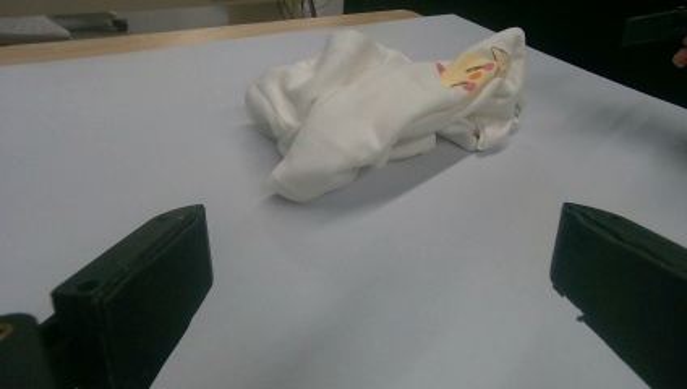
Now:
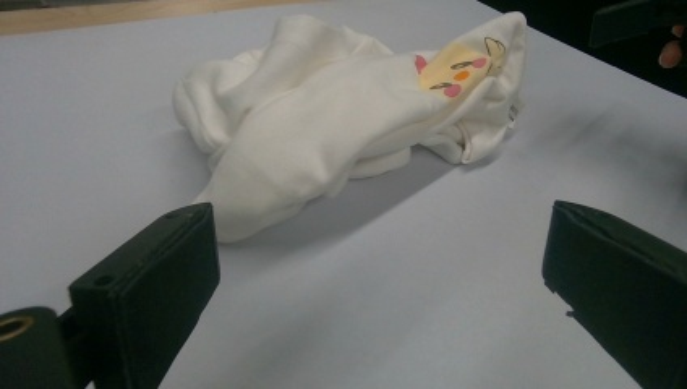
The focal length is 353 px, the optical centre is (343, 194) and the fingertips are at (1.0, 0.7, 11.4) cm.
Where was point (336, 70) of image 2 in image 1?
[378, 71]
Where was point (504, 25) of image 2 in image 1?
[506, 37]
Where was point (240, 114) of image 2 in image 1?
[308, 103]
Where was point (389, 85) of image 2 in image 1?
[421, 81]
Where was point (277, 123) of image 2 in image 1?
[340, 108]
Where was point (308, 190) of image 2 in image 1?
[366, 155]
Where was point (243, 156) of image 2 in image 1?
[317, 131]
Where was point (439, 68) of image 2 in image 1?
[456, 72]
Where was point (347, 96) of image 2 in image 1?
[390, 88]
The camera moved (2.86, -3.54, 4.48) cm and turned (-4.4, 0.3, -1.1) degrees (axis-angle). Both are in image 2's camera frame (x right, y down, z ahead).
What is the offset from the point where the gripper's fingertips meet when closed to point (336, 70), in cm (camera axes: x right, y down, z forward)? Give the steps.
Match in image 1: (378, 71)
Lens distortion: small
Corrected for the turn = (378, 71) rotated by (4.4, -0.3, 1.1) degrees = (380, 40)
Parallax in x = 380 - 336 = 44 px
Pixels from centre = 380 - 343 = 37 px
Depth = (focal length · move right - pixels from centre · move ahead) / parallax = (353 · 2.86 - 37 · 4.48) / 44 = (1009.58 - 165.76) / 44 = 843.82 / 44 = 19.2 cm
Right of the camera = (x - centre x) · depth / focal length = (336 - 343) · 19.2 / 353 = -0.4 cm
Down from the camera = (y - centre y) · depth / focal length = (70 - 194) · 19.2 / 353 = -6.7 cm
Offset = (right, down, depth) - fingertips = (-0.4, -6.7, 19.2) - (1.0, 0.7, 11.4) = (-1.4, -7.4, 7.8) cm
Would closing now pinch that exact spot? no
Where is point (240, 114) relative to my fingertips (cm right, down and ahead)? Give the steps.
Match in image 1: (308, 103)
Lens distortion: small
Corrected for the turn = (308, 103) rotated by (4.4, -0.3, 1.1) degrees = (307, 73)
Parallax in x = 307 - 240 = 67 px
Pixels from centre = 307 - 343 = -36 px
Depth = (focal length · move right - pixels from centre · move ahead) / parallax = (353 · 2.86 - (-36) · 4.48) / 67 = (1009.58 - (-161.28)) / 67 = 1170.86 / 67 = 17.5 cm
Right of the camera = (x - centre x) · depth / focal length = (240 - 343) · 17.5 / 353 = -5.1 cm
Down from the camera = (y - centre y) · depth / focal length = (114 - 194) · 17.5 / 353 = -4.0 cm
Offset = (right, down, depth) - fingertips = (-5.1, -4.0, 17.5) - (1.0, 0.7, 11.4) = (-6.1, -4.7, 6.1) cm
Would closing now pinch that exact spot? no
